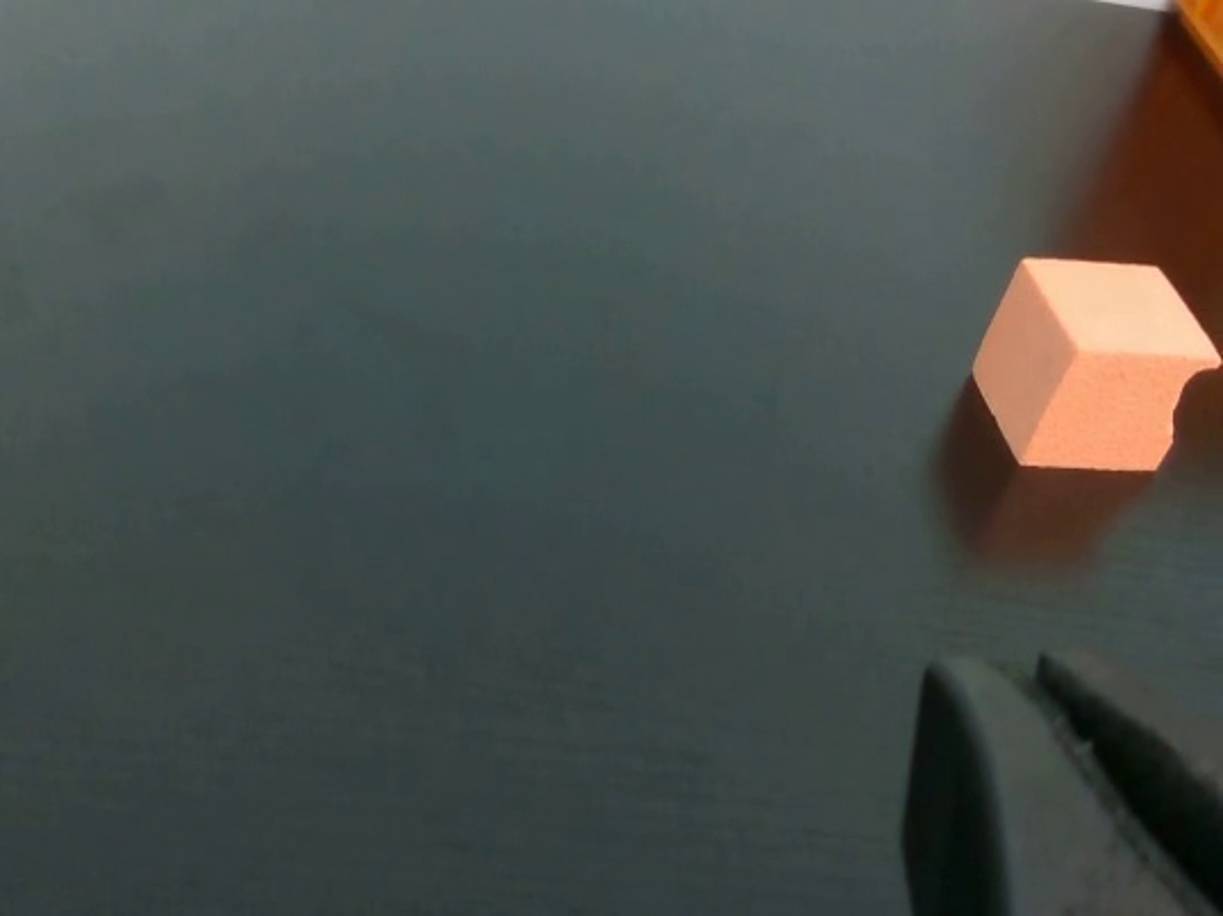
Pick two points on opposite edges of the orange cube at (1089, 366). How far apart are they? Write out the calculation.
Actual size ≈ 5.2 cm
Endpoints: (977, 358), (1197, 374)
Size in the image = √((1197 - 977)² + (374 - 358)²) = 221 px
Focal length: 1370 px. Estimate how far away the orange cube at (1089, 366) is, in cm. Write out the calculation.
Distance from the camera = focal length × actual size / size in the image = 1370 × 5.2 / 221 = 32.2 cm
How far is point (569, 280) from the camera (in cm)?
37.0
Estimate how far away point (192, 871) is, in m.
0.229
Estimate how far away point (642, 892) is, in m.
0.237
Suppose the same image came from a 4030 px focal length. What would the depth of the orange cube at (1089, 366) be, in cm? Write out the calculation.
Distance from the camera = focal length × actual size / size in the image = 4030 × 5.2 / 221 = 94.8 cm
